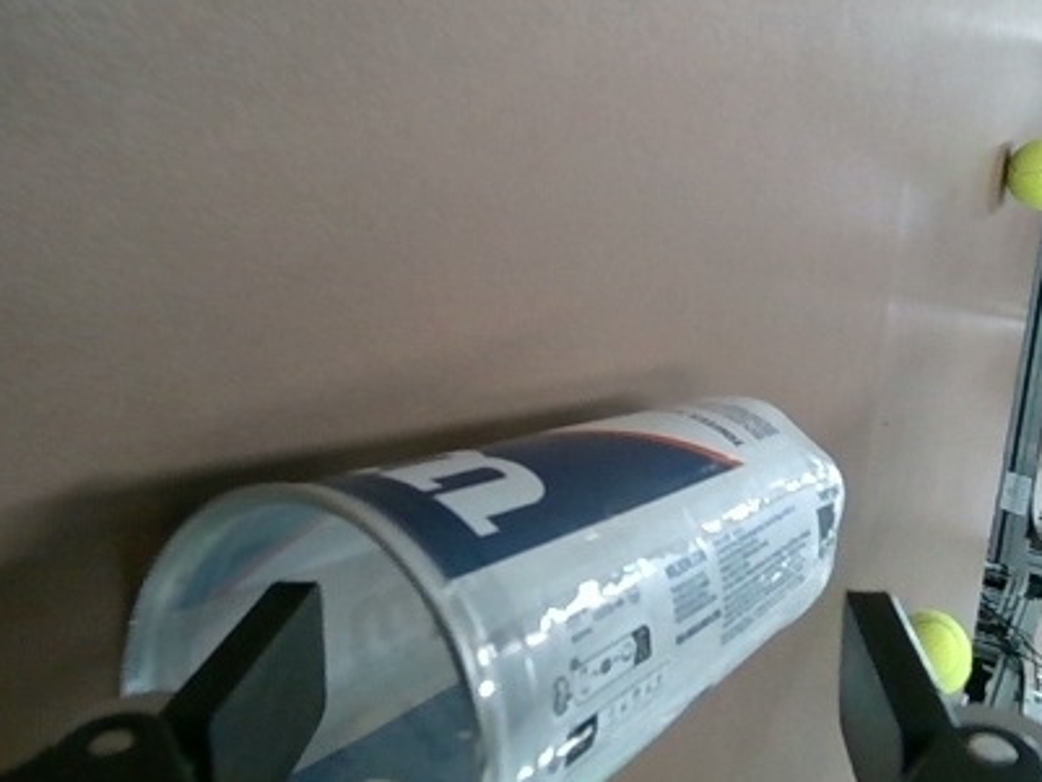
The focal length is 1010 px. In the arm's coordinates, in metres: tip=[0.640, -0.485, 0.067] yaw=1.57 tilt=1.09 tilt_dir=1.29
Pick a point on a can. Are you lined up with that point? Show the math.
Can: at (539, 596)
Where the gripper would land, going straight down: (569, 651)
Offset right in the picture ≈ 0.001 m
Offset up in the picture ≈ 0.008 m
Picture right, in the arm's axes = (cos(yaw), sin(yaw)) = (cos(1.57), sin(1.57)) = (0.001, 1.000)
Picture up, in the arm's axes = (-sin(yaw), cos(yaw)) = (-1.000, 0.001)
Move = offset right · picture right + offset up · picture up = 0.001 · (0.001, 1.000) + 0.008 · (-1.000, 0.001) = (-0.008, 0.001) m
Target = tip + move = (0.640, -0.485) + (-0.008, 0.001) = (0.632, -0.484) m
Length of the move = √((-0.008)² + 0.001²) = 0.008 m
Lined up (within 0.02 m)? 0.008 < 0.02, so yes
